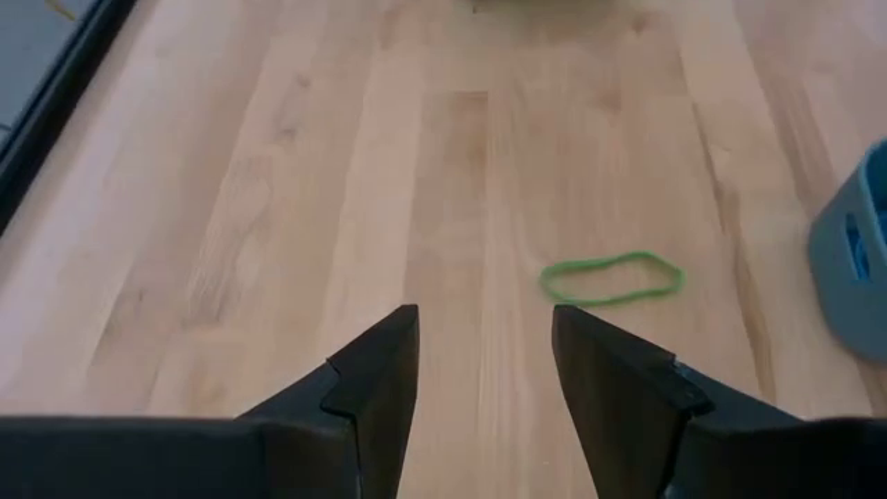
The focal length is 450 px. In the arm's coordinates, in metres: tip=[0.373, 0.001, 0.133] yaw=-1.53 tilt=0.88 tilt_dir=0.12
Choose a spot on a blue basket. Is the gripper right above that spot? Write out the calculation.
Blue basket: at (848, 250)
Where the gripper would land: (494, 427)
Offset right in the picture ≈ 0.170 m
Offset up in the picture ≈ 0.069 m
Picture right, in the arm's axes = (cos(yaw), sin(yaw)) = (cos(-1.53), sin(-1.53)) = (0.041, -0.999)
Picture up, in the arm's axes = (-sin(yaw), cos(yaw)) = (0.999, 0.041)
Move = offset right × picture right + offset up × picture up = 0.170 × (0.041, -0.999) + 0.069 × (0.999, 0.041) = (0.076, -0.167) m
Goal = tip + move = (0.373, 0.001) + (0.076, -0.167) = (0.449, -0.166) m
Length of the move = √(0.076² + (-0.167)²) = 0.183 m
Lined up (within 0.02 m)? 0.183 ≥ 0.02, so no
